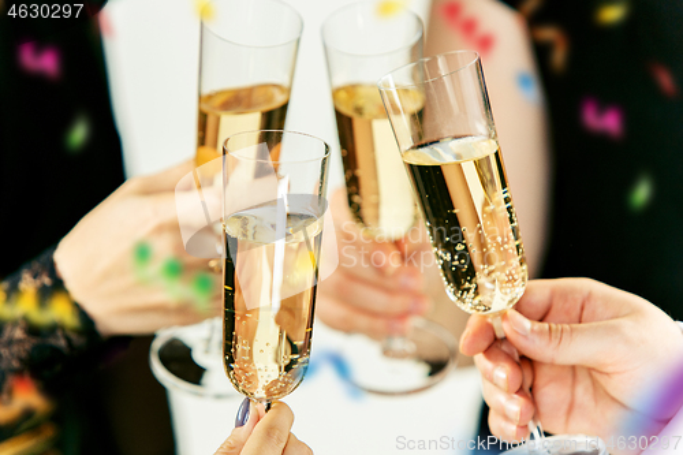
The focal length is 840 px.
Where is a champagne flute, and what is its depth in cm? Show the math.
Location: (462, 187)
Edge pixels: (424, 59), (541, 452)
Apparent size = √((541 - 424)² + (452 - 59)²) = 410 px
Real size ≈ 15.3 cm
Depth = focal length × real size / apparent size = 840 × 15.3 / 410 = 31.3 cm
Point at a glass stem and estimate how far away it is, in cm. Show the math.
Location: (534, 422)
Edge pixels: (496, 314), (542, 454)
Apparent size = √((542 - 496)² + (454 - 314)²) = 147 px
Real size ≈ 6.0 cm
Depth = focal length × real size / apparent size = 840 × 6.0 / 147 = 34.3 cm
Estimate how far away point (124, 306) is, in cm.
41.2
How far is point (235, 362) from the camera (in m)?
0.291
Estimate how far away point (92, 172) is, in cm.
49.2
